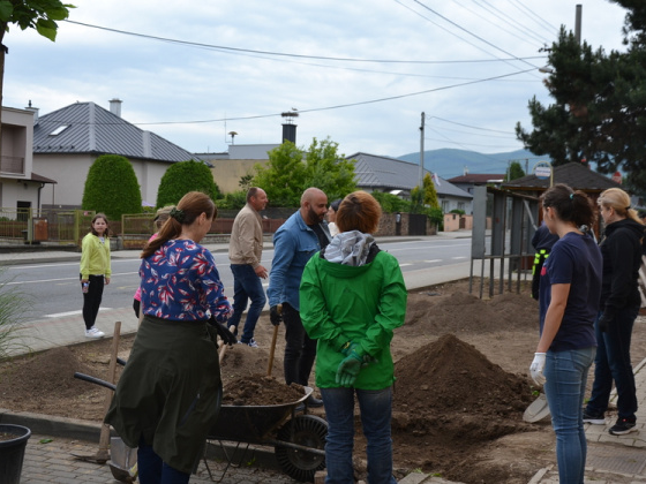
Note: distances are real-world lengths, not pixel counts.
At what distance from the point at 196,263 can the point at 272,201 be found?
4579cm

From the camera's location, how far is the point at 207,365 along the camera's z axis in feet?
13.3

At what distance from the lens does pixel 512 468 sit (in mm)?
5136

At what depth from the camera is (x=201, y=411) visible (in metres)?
4.00

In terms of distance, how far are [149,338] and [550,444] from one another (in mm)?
3346

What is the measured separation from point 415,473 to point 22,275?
16418 millimetres

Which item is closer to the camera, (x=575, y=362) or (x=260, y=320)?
(x=575, y=362)

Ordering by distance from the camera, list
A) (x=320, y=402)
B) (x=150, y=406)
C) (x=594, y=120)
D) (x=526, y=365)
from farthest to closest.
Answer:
(x=594, y=120)
(x=526, y=365)
(x=320, y=402)
(x=150, y=406)

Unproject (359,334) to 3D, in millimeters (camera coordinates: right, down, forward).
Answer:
(188, 479, 3983)

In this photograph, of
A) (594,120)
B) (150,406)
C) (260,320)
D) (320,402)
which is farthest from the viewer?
(594,120)

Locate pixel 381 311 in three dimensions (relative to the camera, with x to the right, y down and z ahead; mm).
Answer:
(302, 362, 3999)

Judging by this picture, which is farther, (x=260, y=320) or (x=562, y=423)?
(x=260, y=320)

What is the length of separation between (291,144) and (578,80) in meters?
29.4

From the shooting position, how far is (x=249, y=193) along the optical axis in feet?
28.4

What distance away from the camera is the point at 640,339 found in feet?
38.1

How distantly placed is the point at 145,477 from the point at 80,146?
49.4 m

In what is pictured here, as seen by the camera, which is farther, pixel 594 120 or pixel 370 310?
pixel 594 120

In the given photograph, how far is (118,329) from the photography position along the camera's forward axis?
5.29 metres

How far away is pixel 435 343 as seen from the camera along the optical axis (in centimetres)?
761

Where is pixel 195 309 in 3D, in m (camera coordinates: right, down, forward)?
(-0.66, 0.35, 4.03)

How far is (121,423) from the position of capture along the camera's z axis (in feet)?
13.1

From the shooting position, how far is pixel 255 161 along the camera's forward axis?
250 feet

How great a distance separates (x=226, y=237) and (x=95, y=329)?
90.7ft
